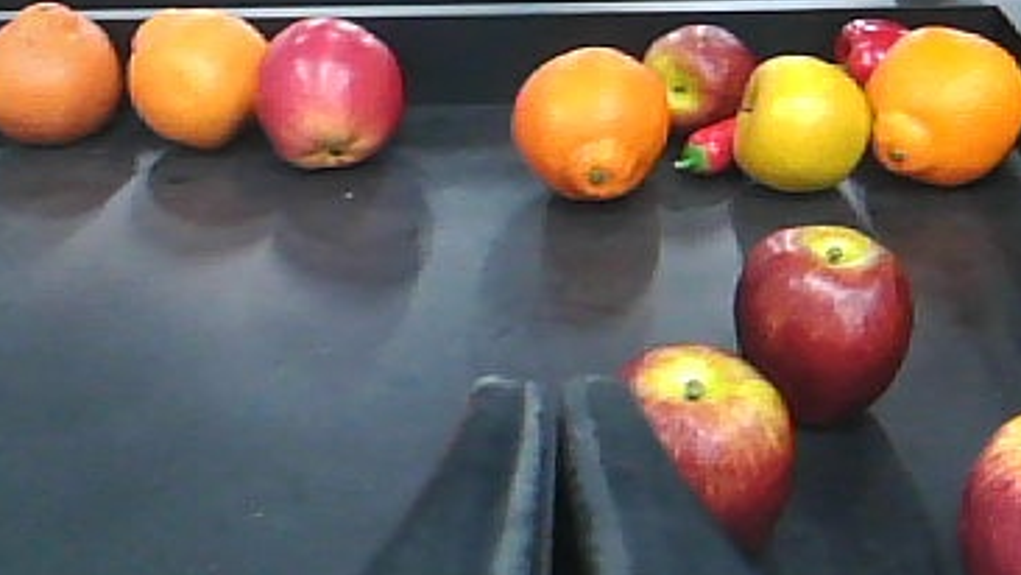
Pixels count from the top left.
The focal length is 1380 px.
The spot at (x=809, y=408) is 0.6 in above the shelf.
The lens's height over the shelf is 14.1 in.
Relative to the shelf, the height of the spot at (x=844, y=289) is 2.8 in.
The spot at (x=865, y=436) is 0.0 in above the shelf.
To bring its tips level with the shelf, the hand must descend 11.1 in.
